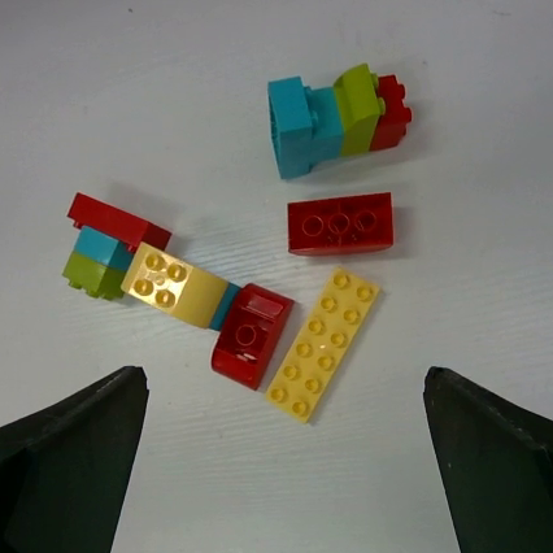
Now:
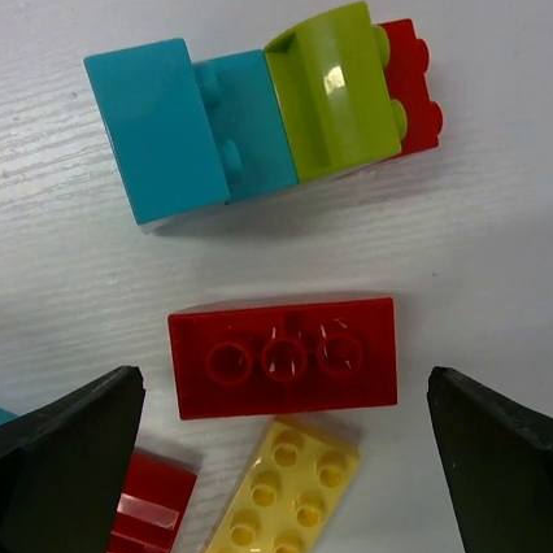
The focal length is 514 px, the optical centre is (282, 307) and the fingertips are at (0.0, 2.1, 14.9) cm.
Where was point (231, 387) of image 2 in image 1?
[313, 237]
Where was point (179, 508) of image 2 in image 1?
[283, 305]
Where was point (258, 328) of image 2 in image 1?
[327, 208]
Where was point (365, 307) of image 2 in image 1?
[377, 197]
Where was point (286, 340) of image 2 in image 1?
[340, 214]
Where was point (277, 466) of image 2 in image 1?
[335, 287]
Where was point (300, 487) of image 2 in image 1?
[347, 302]
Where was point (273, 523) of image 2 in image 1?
[331, 322]
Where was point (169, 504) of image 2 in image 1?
[277, 301]
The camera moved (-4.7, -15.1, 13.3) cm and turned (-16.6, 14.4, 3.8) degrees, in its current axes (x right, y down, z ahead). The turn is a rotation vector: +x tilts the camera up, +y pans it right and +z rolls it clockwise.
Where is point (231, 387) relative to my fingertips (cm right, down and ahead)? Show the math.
Match in image 1: (313, 237)
Lens distortion: small
Without the rotation = (313, 237) rotated by (16.6, -14.4, -3.8) degrees = (168, 73)
Shift in y = 73 - 387 = -314 px
Pixels from centre = 73 - 307 = -234 px
Depth = (focal length * move down - pixels from centre * move ahead) / shift = (514 * (-15.1) - (-234) * 13.3) / (-314) = (-7761.4 - (-3112.2)) / (-314) = -4649.2 / (-314) = 14.8 cm
Right of the camera = (x - centre x) * depth / focal length = (231 - 282) * 14.8 / 514 = -1.5 cm
Down from the camera = (y - centre y) * depth / focal length = (387 - 307) * 14.8 / 514 = 2.3 cm
From the fingertips = (right, down, depth) - fingertips = (-1.5, 2.3, 14.8) - (0.0, 2.1, 14.9) = (-1.5, 0.2, -0.1) cm
Between the fingers? yes
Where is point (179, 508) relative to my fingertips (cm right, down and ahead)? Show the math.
Match in image 1: (283, 305)
Lens distortion: small
Without the rotation = (283, 305) rotated by (16.6, -14.4, -3.8) degrees = (142, 153)
Shift in y = 153 - 508 = -355 px
Pixels from centre = 153 - 307 = -154 px
Depth = (focal length * move down - pixels from centre * move ahead) / shift = (514 * (-15.1) - (-154) * 13.3) / (-355) = (-7761.4 - (-2048.2)) / (-355) = -5713.2 / (-355) = 16.1 cm
Right of the camera = (x - centre x) * depth / focal length = (179 - 282) * 16.1 / 514 = -3.2 cm
Down from the camera = (y - centre y) * depth / focal length = (508 - 307) * 16.1 / 514 = 6.3 cm
From the fingertips = (right, down, depth) - fingertips = (-3.2, 6.3, 16.1) - (0.0, 2.1, 14.9) = (-3.2, 4.2, 1.2) cm
Between the fingers? no
